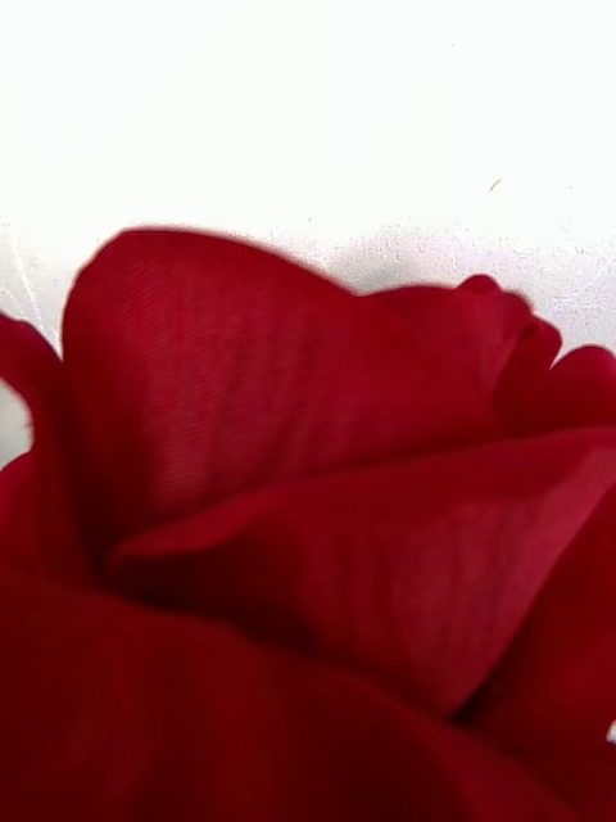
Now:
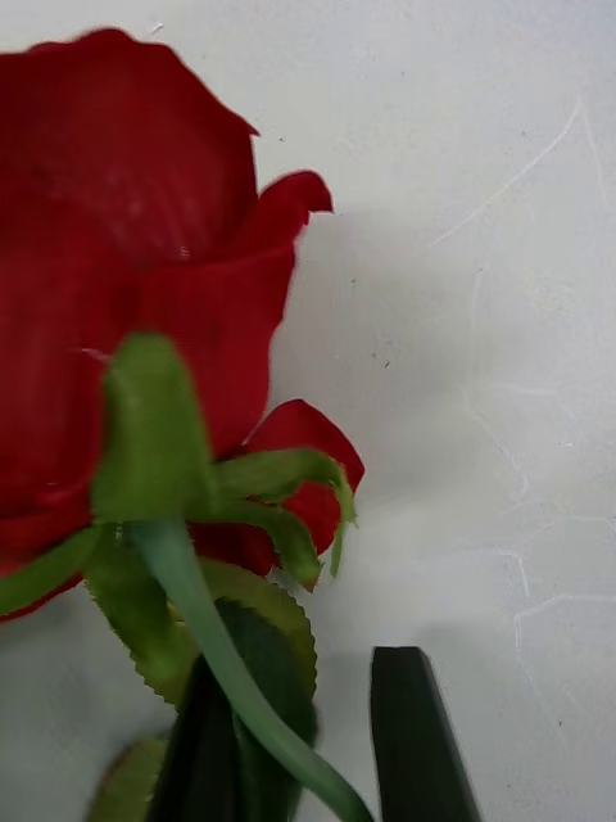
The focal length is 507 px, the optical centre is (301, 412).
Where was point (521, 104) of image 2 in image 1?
out of view
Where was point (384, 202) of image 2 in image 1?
out of view
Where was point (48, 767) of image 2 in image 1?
out of view
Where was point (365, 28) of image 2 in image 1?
out of view
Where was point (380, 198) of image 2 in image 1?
out of view
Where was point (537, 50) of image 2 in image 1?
out of view
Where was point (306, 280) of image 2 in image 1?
out of view
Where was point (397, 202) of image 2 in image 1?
out of view
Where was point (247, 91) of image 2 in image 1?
out of view
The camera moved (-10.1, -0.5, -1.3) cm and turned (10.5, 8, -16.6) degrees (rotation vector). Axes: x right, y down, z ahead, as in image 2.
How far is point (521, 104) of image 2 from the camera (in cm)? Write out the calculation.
In image 1: out of view, so can't triangulate
Depth ≈ 10.8 cm
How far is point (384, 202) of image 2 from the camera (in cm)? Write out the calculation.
In image 1: out of view, so can't triangulate
Depth ≈ 11.2 cm
